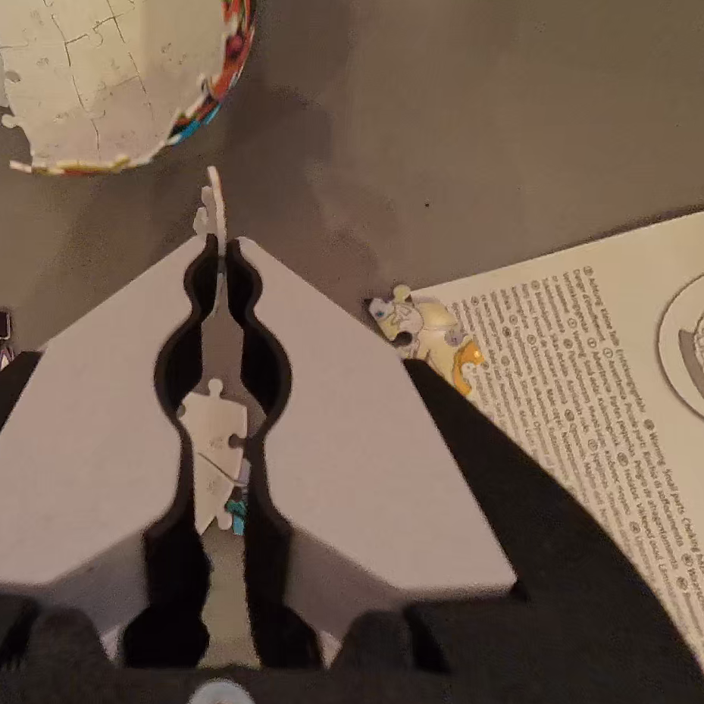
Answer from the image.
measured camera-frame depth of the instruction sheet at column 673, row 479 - 0.202 meters
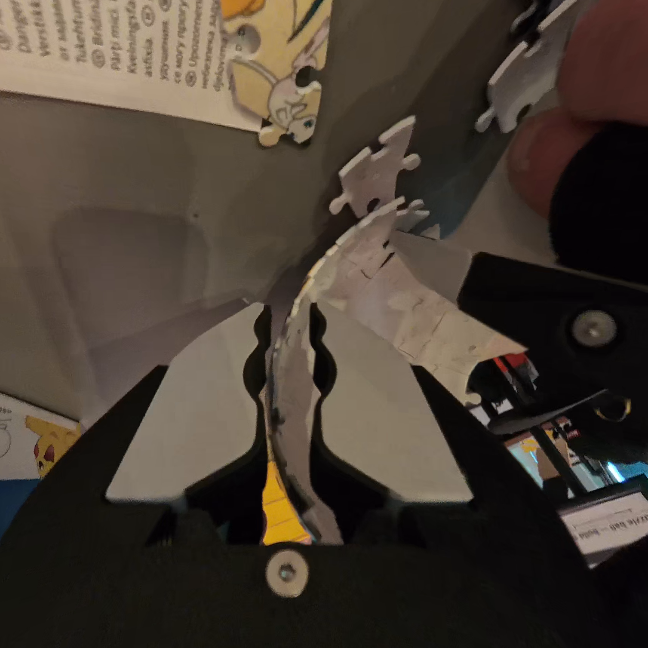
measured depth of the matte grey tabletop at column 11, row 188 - 0.080 meters
